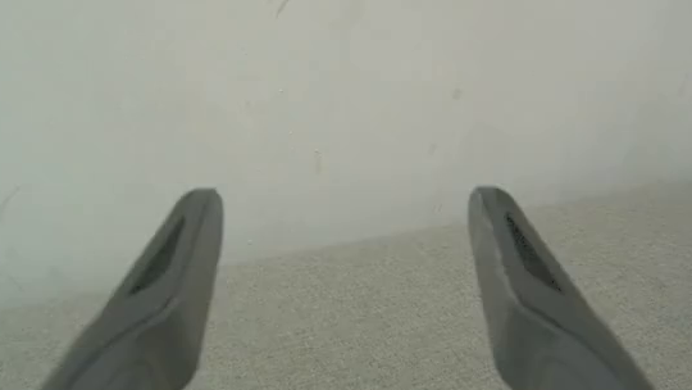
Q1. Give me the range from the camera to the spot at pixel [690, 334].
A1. Around 30.1 cm.

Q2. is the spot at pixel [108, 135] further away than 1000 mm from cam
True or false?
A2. false

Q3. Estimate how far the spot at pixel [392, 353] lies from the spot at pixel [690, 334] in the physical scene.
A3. That's roughly 14.2 cm.

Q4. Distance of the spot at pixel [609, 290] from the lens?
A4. It's 33.5 cm away.

